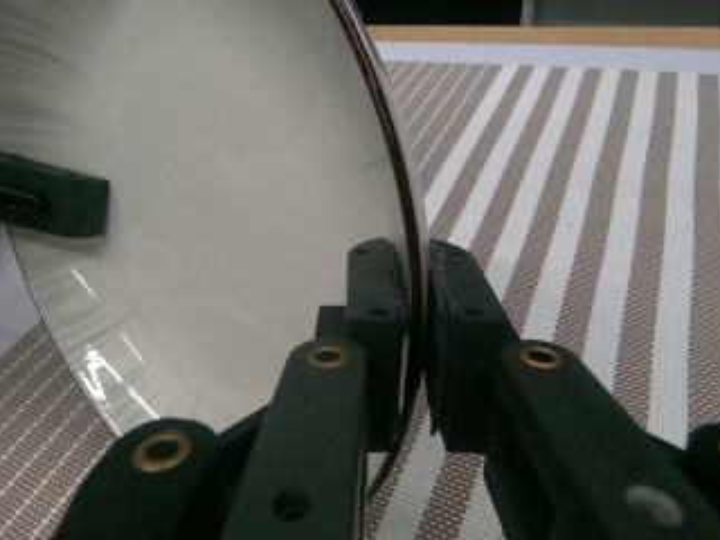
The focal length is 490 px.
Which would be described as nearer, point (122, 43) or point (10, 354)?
point (122, 43)

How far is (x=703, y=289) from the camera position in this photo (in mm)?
189

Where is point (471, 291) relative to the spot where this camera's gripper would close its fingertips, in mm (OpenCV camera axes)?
(9, -3, -28)

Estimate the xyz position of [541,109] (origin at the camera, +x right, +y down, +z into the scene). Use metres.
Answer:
(0.113, -0.100, 0.302)

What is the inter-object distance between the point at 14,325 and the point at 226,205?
6.25 inches

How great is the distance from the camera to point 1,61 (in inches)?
6.38

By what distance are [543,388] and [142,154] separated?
0.511ft

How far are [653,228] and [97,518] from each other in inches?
9.22

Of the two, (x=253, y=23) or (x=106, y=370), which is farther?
(x=106, y=370)

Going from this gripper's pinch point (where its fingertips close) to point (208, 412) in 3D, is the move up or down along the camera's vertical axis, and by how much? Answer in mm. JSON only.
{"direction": "down", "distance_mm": 43}

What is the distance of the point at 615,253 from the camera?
20.9 centimetres

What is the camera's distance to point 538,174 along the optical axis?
0.26 m

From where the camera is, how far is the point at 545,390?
0.06 meters

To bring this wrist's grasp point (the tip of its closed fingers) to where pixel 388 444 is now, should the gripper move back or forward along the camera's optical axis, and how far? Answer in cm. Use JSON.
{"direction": "back", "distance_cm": 3.2}

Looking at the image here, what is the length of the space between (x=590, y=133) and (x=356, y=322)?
25.2 cm

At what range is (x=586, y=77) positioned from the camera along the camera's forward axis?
32.1 cm

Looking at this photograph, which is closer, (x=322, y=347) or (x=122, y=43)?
(x=322, y=347)

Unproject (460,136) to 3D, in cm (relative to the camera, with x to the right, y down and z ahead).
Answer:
(6.1, -8.1, 29.4)

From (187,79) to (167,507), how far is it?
0.13m

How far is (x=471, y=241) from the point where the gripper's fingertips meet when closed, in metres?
0.12

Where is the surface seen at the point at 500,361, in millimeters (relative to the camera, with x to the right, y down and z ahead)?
(21, 13, 71)

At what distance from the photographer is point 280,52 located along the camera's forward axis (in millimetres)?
111

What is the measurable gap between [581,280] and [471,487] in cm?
9.9

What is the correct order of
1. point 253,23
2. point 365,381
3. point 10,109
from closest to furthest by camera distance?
point 365,381, point 253,23, point 10,109

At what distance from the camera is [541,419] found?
0.06 meters

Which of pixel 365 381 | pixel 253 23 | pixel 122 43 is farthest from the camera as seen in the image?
pixel 122 43

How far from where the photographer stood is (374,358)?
77 mm
